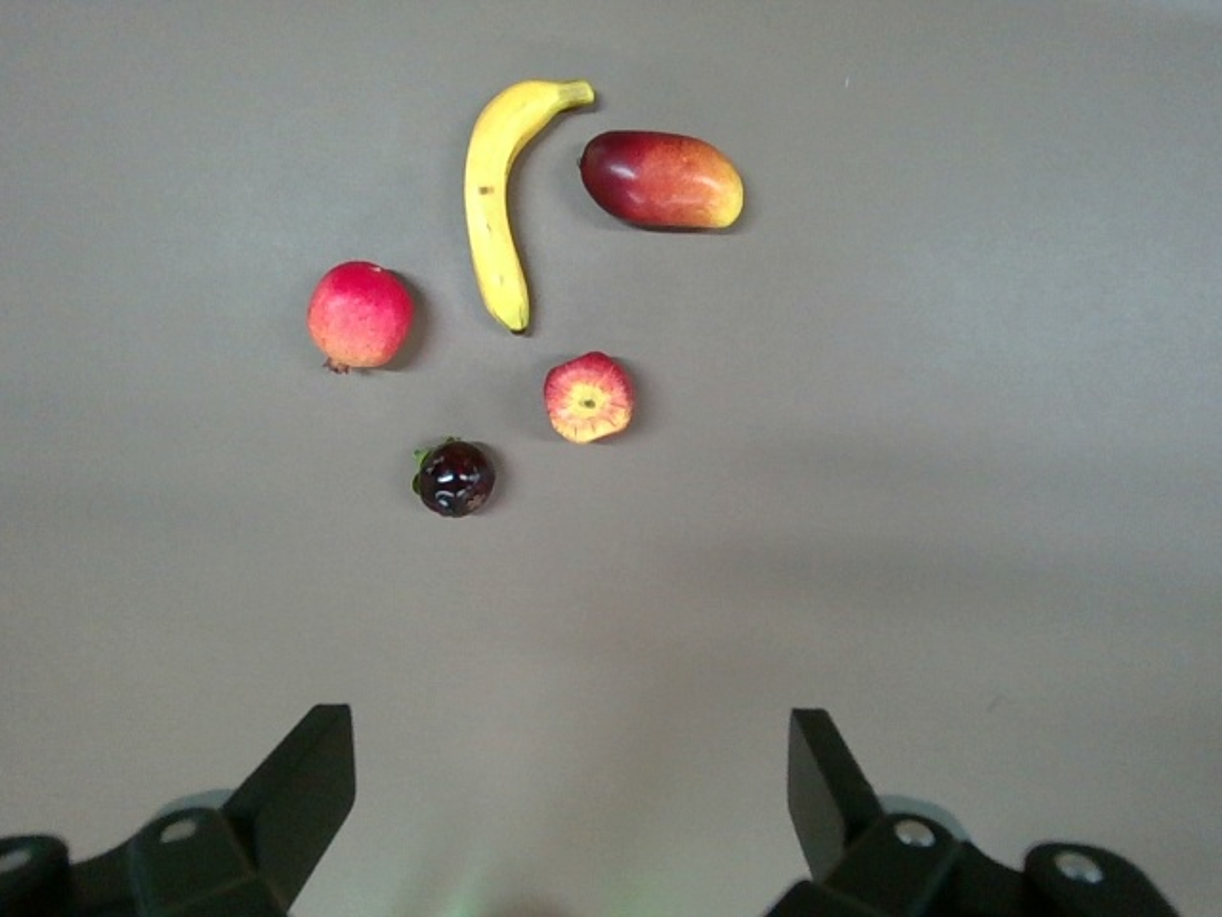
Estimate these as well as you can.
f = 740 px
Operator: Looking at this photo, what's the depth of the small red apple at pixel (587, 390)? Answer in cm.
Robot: Depth: 54.4 centimetres.
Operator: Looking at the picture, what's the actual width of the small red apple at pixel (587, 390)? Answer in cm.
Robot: 6.3 centimetres
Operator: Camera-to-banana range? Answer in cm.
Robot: 54.3 centimetres or so.
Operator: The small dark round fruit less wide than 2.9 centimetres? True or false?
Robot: False
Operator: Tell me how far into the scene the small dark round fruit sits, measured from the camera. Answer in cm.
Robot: 57.3 centimetres or so.
